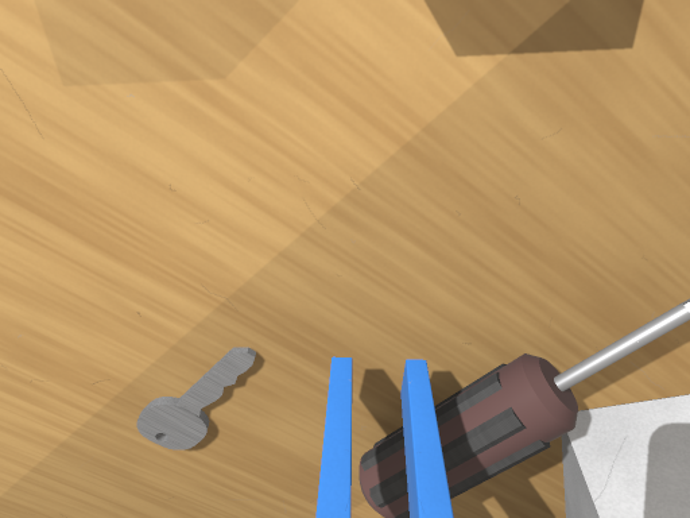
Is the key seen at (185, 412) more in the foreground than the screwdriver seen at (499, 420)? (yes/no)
No
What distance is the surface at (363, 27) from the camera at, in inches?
Roughly 4.1 in
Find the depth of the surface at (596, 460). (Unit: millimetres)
Roughly 148 mm
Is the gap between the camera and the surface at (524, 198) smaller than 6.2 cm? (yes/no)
No
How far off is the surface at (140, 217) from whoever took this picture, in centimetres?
Roughly 12.7 cm
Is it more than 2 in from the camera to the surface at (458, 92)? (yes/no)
Yes
